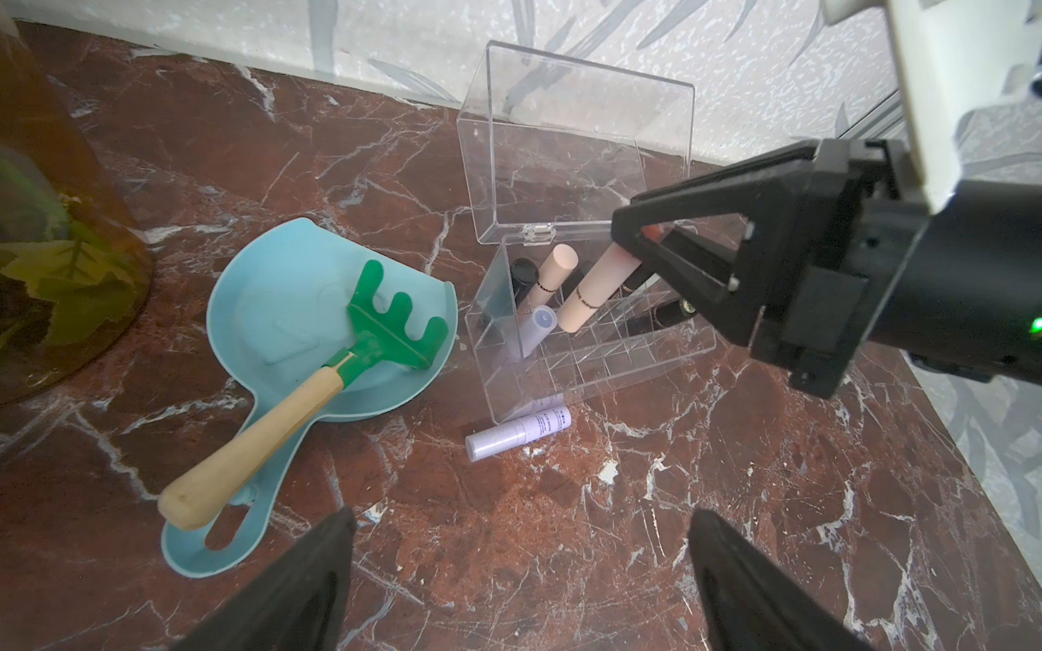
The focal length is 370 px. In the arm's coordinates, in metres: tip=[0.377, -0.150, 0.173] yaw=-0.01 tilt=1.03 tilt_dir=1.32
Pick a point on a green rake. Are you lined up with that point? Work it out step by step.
Green rake: pixel (395, 327)
Going straight down, the gripper lands at: (423, 538)
Gap right in the picture: about -0.038 m
Gap up in the picture: about 0.121 m
Picture right, in the arm's axes = (cos(yaw), sin(yaw)) = (cos(-0.01), sin(-0.01)) = (1.000, -0.010)
Picture up, in the arm's axes = (-sin(yaw), cos(yaw)) = (0.010, 1.000)
Move = gap right * picture right + gap up * picture up = -0.038 * (1.000, -0.010) + 0.121 * (0.010, 1.000) = (-0.037, 0.121) m
New position = tip + move = (0.377, -0.150) + (-0.037, 0.121) = (0.340, -0.029) m
Length of the move = sqrt((-0.037)^2 + 0.121^2) = 0.127 m
Lined up (within 0.02 m)? 0.127 >= 0.02, so no
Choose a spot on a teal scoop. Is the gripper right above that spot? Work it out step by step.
Teal scoop: pixel (271, 293)
Going straight down, the gripper lands at: (423, 538)
Gap right in the picture: about -0.121 m
Gap up in the picture: about 0.137 m
Picture right, in the arm's axes = (cos(yaw), sin(yaw)) = (cos(-0.01), sin(-0.01)) = (1.000, -0.010)
Picture up, in the arm's axes = (-sin(yaw), cos(yaw)) = (0.010, 1.000)
Move = gap right * picture right + gap up * picture up = -0.121 * (1.000, -0.010) + 0.137 * (0.010, 1.000) = (-0.120, 0.138) m
New position = tip + move = (0.377, -0.150) + (-0.120, 0.138) = (0.257, -0.012) m
Length of the move = sqrt((-0.120)^2 + 0.138^2) = 0.183 m
Lined up (within 0.02 m)? 0.183 >= 0.02, so no
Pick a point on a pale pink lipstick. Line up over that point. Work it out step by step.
Pale pink lipstick: pixel (597, 288)
Going straight down, the gripper lands at: (423, 538)
Gap right in the picture: about 0.068 m
Gap up in the picture: about 0.119 m
Picture right, in the arm's axes = (cos(yaw), sin(yaw)) = (cos(-0.01), sin(-0.01)) = (1.000, -0.010)
Picture up, in the arm's axes = (-sin(yaw), cos(yaw)) = (0.010, 1.000)
Move = gap right * picture right + gap up * picture up = 0.068 * (1.000, -0.010) + 0.119 * (0.010, 1.000) = (0.069, 0.118) m
New position = tip + move = (0.377, -0.150) + (0.069, 0.118) = (0.446, -0.032) m
Length of the move = sqrt(0.069^2 + 0.118^2) = 0.137 m
Lined up before moving (within 0.02 m)? 0.137 >= 0.02, so no
